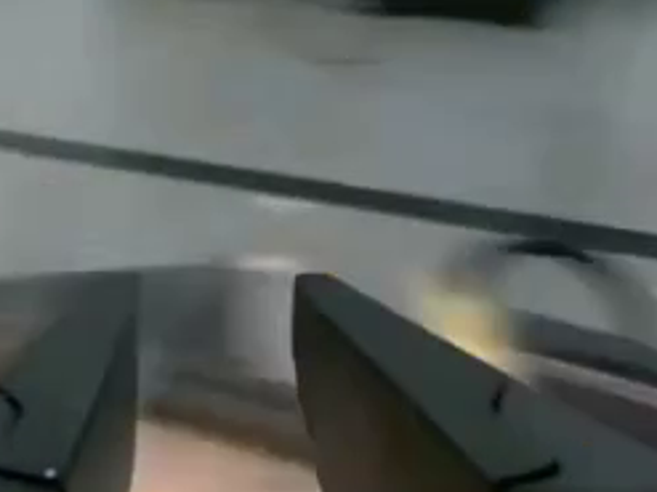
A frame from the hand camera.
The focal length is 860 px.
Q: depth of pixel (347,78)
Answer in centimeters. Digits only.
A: 205.8
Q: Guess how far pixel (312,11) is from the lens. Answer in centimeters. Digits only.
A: 229.8
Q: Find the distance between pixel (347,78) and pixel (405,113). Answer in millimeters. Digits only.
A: 182
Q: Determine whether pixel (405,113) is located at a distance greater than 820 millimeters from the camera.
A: Yep.
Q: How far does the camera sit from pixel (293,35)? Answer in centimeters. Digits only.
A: 220.0
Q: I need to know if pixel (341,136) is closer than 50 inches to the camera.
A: Nope.
